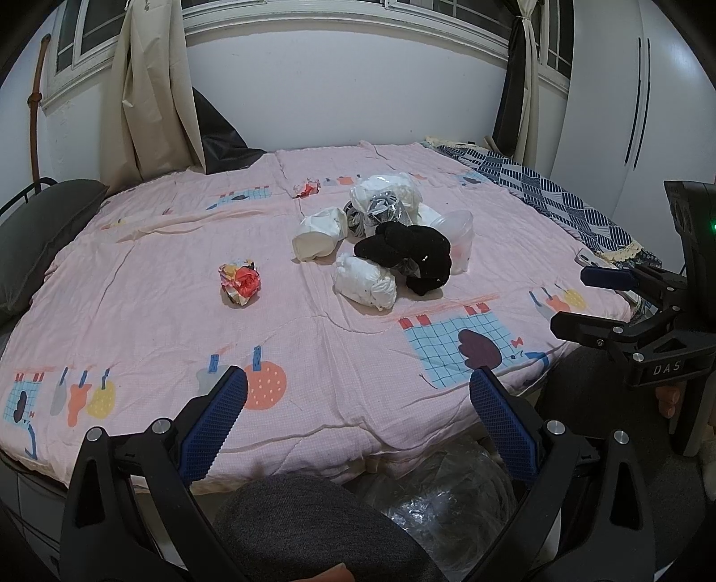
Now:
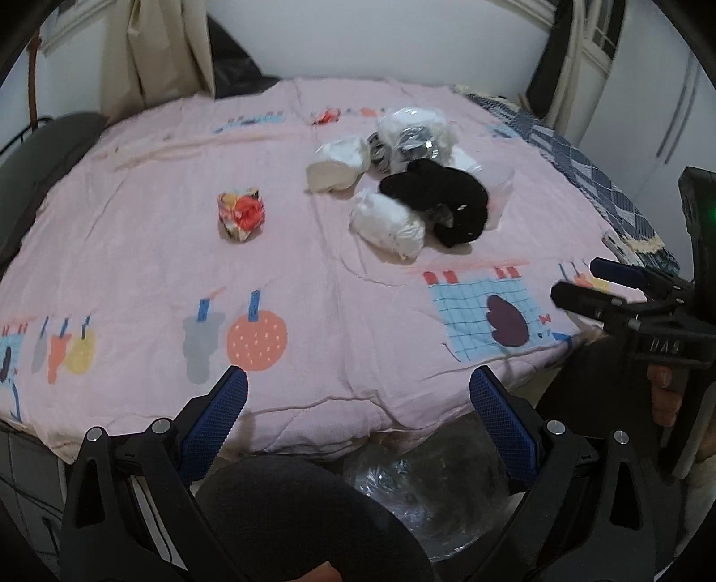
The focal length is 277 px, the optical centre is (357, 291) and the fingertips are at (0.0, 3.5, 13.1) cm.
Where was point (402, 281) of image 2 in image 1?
[381, 328]
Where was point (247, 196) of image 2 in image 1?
[244, 267]
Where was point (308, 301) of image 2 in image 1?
[302, 351]
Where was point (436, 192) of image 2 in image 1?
[402, 249]
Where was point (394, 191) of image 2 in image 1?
[366, 253]
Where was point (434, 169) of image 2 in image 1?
[398, 229]
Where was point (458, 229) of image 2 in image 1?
[426, 278]
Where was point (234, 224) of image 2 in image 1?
[235, 291]
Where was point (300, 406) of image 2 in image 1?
[300, 434]
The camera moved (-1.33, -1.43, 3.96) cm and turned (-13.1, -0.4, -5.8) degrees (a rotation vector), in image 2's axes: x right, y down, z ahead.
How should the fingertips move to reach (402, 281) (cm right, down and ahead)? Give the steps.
In image 1: (381, 328)
Lens distortion: small
Corrected for the turn = (381, 328) rotated by (13.1, 0.4, 5.8) degrees = (382, 267)
Parallax in x = 382 - 402 = -20 px
Pixels from centre = 382 - 357 = 25 px
Depth = (focal length · move right - pixels from centre · move ahead) / parallax = (277 · (-1.33) - 25 · 3.96) / (-20) = (-368.41 - 99) / (-20) = -467.41 / (-20) = 23.4 cm
Right of the camera = (x - centre x) · depth / focal length = (402 - 357) · 23.4 / 277 = 3.8 cm
Down from the camera = (y - centre y) · depth / focal length = (281 - 291) · 23.4 / 277 = -0.8 cm
Offset = (right, down, depth) - fingertips = (3.8, -0.8, 23.4) - (0.0, 3.5, 13.1) = (3.8, -4.3, 10.3) cm
Between the fingers? no
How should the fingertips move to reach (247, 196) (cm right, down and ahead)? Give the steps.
In image 1: (244, 267)
Lens distortion: too large to triangulate
Depth by eye ≈ 22.1 cm
Right of the camera ≈ -9.7 cm
Down from the camera ≈ -8.4 cm
Offset = (right, down, depth) - fingertips = (-9.7, -8.4, 22.1) - (0.0, 3.5, 13.1) = (-9.7, -11.9, 9.0) cm
Between the fingers? no
